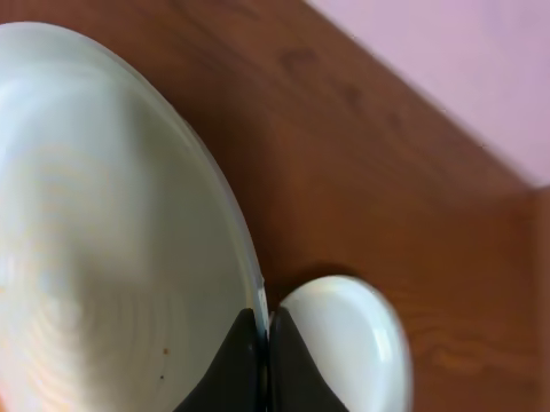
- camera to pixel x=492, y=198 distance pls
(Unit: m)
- Approximately 0.591 m
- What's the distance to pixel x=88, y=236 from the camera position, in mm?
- Approximately 102 mm
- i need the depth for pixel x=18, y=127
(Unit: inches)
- Approximately 3.8 in
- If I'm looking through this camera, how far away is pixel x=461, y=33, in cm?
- Approximately 45.8 cm
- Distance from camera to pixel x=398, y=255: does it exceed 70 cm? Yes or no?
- No
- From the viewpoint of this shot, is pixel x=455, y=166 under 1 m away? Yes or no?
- Yes
